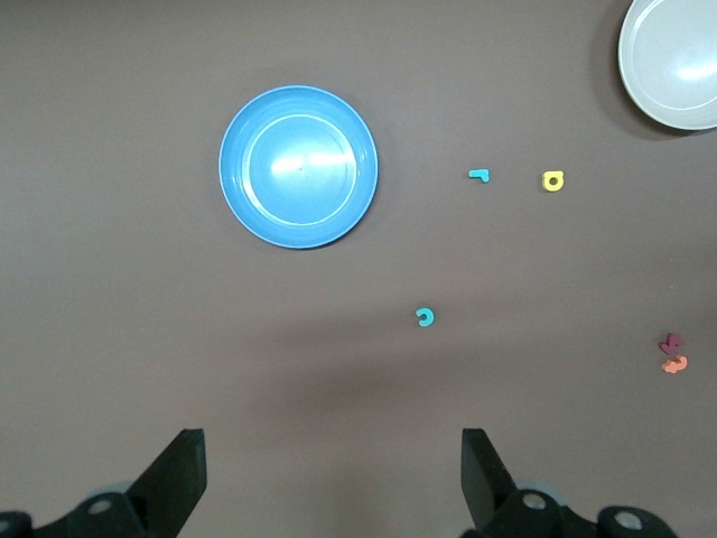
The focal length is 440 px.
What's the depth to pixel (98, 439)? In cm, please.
61.1 centimetres
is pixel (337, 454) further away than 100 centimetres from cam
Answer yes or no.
No
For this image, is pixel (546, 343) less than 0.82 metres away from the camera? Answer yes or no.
Yes
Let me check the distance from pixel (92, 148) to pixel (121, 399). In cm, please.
34.1 centimetres
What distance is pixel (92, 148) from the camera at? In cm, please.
55.4 centimetres
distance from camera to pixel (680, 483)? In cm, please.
61.6 centimetres
